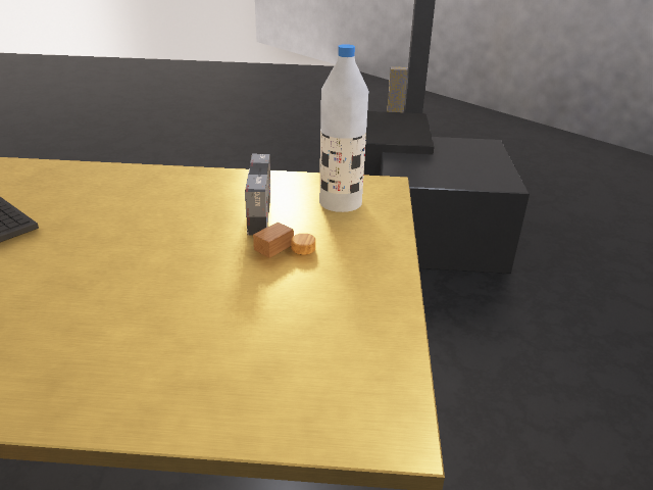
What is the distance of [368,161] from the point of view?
8.562 ft

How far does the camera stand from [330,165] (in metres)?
1.085

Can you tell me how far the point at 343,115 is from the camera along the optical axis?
1.026 meters

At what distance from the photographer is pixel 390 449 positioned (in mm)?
644

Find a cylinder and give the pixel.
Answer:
(303, 243)

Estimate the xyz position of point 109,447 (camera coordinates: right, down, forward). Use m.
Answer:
(-0.245, 0.229, 0.638)

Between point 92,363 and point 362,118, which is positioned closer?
point 92,363

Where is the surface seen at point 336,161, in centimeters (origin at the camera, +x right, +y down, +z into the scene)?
(1.8, -15.9, 107.5)

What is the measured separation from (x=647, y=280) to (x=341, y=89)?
6.616 ft

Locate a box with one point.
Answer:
[258,193]

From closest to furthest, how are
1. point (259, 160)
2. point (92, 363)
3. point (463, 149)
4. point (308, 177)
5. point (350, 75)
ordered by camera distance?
1. point (92, 363)
2. point (350, 75)
3. point (259, 160)
4. point (308, 177)
5. point (463, 149)

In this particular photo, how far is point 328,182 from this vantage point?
1106mm

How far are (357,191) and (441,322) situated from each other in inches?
46.43

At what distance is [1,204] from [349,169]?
0.676 meters

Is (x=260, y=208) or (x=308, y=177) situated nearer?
(x=260, y=208)

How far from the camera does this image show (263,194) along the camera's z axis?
3.283 feet

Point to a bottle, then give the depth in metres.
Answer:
(343,134), 1.044 metres

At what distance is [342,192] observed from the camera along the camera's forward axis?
1.107m

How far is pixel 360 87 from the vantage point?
3.338 ft

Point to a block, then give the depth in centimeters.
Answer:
(272,239), 96.9 centimeters

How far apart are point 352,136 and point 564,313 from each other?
5.074 feet
